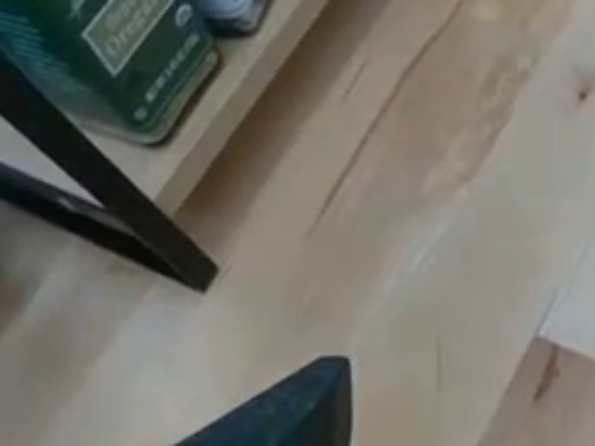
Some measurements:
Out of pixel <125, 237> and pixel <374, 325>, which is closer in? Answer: pixel <374, 325>
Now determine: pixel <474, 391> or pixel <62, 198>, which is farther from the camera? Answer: Pixel <62, 198> is more distant.
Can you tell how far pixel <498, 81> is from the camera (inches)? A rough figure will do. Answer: Depth: 11 inches.
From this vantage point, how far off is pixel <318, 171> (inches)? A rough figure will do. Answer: About 12 inches from the camera.
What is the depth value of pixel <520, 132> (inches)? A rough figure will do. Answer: Roughly 11 inches.
